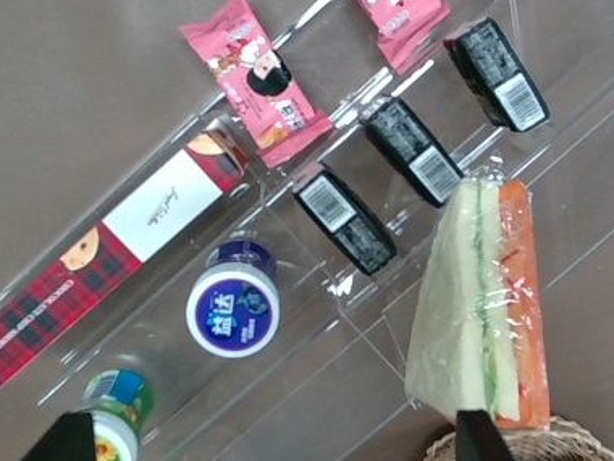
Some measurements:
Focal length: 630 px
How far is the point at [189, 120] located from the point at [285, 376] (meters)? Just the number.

0.238

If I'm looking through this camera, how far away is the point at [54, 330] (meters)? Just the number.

0.440

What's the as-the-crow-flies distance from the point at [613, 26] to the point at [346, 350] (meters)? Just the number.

0.357

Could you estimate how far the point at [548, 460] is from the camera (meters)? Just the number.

0.561

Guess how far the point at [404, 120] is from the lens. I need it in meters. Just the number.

0.378

